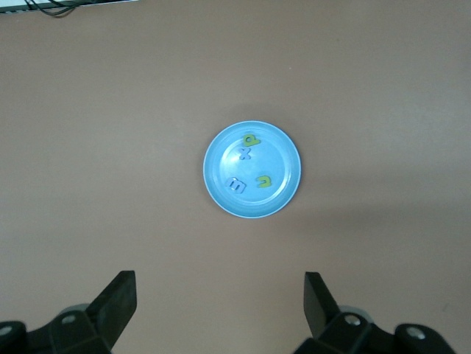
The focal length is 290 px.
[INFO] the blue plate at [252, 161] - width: 200 millimeters
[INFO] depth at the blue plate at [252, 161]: 605 millimeters
